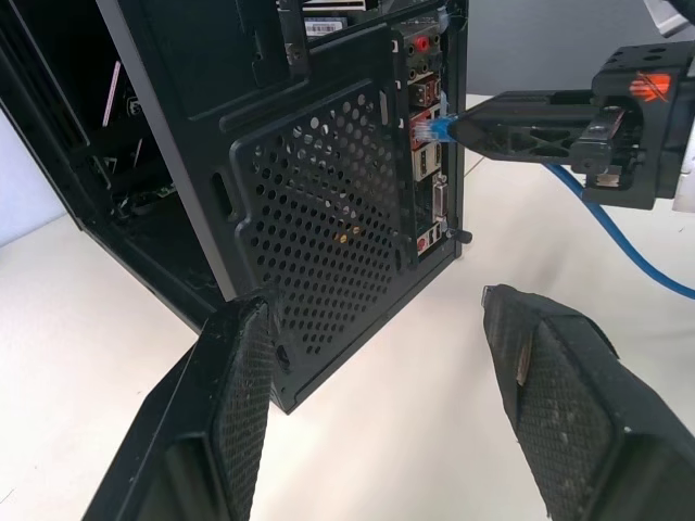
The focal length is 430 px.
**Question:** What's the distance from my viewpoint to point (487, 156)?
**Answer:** 221 mm.

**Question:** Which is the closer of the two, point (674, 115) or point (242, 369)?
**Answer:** Point (242, 369).

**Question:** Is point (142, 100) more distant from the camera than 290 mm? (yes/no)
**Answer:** No.

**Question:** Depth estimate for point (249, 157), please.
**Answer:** 177 mm.

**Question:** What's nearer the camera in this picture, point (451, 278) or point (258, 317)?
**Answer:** Point (258, 317).

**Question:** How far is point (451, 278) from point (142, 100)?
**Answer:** 257 mm.

